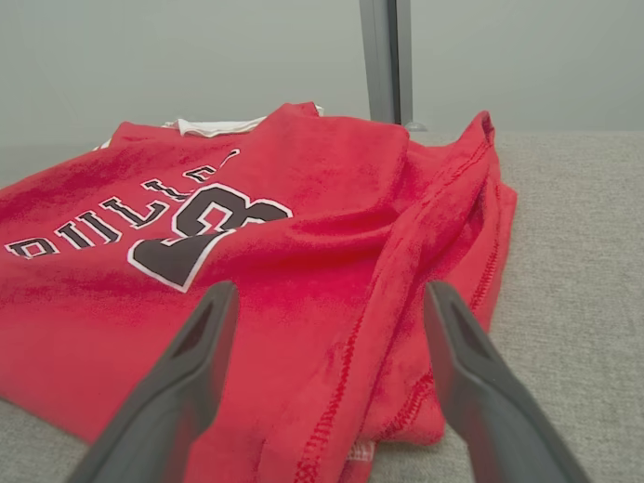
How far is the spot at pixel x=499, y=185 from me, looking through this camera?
25.0cm
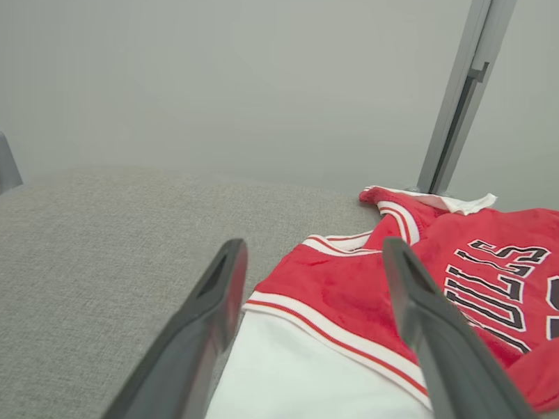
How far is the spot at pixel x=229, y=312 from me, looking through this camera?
8.6cm
